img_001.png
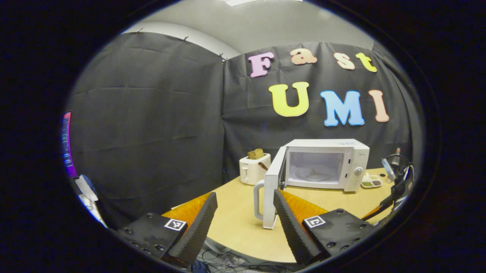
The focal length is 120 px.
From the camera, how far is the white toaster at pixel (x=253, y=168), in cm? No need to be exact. 67
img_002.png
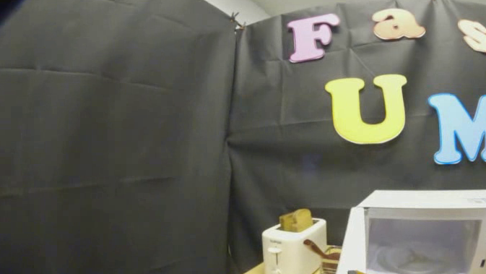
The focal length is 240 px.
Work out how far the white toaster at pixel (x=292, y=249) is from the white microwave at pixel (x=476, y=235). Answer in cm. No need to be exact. 49
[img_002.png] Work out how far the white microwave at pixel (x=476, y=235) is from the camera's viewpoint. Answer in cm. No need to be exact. 27
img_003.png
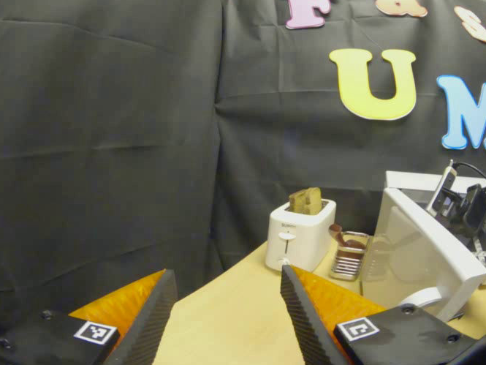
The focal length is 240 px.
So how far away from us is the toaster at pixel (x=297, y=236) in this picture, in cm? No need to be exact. 52
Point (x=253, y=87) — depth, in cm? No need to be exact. 92
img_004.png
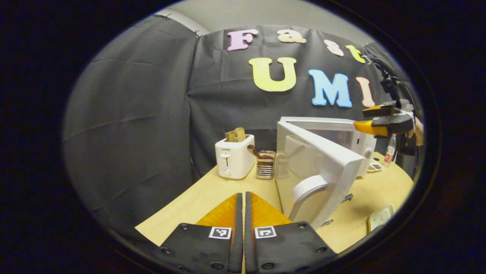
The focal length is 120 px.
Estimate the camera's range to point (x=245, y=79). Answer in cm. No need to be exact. 77
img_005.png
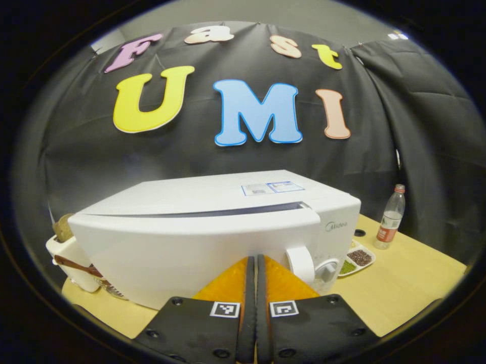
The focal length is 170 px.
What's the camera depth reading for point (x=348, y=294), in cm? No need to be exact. 22
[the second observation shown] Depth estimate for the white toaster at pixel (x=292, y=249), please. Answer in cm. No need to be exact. 53
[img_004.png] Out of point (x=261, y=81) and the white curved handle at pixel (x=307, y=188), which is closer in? white curved handle at pixel (x=307, y=188)
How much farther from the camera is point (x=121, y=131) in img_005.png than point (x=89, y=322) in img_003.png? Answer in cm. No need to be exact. 42
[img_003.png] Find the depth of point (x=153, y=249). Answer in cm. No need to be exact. 76
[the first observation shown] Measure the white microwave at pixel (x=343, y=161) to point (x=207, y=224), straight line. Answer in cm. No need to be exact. 61
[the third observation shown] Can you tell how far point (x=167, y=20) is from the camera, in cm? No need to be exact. 67
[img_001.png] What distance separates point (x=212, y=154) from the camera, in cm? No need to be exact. 108
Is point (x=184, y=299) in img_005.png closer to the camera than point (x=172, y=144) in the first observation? Yes.
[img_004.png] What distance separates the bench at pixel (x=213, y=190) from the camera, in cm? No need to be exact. 43
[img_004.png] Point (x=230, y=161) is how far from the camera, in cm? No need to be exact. 49
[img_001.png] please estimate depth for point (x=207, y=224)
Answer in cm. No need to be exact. 8
